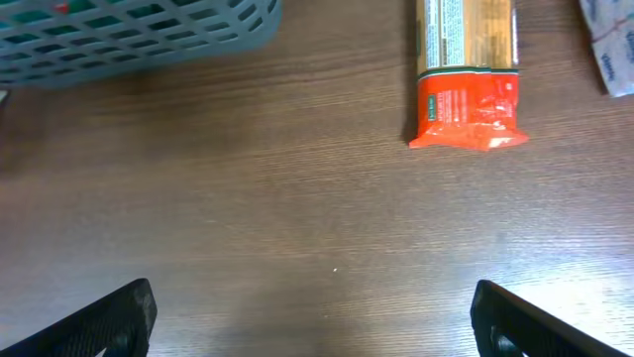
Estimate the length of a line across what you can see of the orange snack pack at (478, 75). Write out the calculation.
True size ≈ 8.5 cm
Endpoints: (419, 75), (517, 75)
Size in the image = 517 - 419 = 98 px
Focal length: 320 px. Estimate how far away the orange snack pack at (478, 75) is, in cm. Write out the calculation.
Depth = focal length · true size / size in the image = 320 · 8.5 / 98 = 27.8 cm
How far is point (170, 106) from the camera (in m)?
0.365
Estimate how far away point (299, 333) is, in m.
0.327
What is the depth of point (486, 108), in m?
0.276
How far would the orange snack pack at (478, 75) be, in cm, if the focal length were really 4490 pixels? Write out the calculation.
Depth = focal length · true size / size in the image = 4490 · 8.5 / 98 = 389.4 cm
